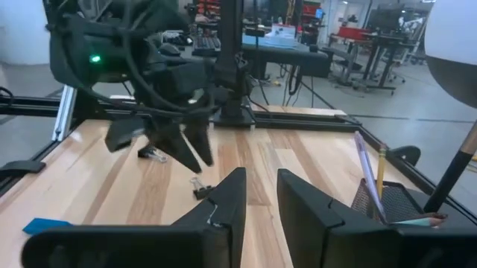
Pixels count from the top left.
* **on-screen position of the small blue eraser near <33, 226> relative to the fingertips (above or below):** Below.
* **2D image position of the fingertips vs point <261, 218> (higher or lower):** Higher.
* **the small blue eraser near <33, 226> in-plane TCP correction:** Left 272 mm, down 159 mm.
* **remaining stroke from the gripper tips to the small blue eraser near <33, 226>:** 148 mm.
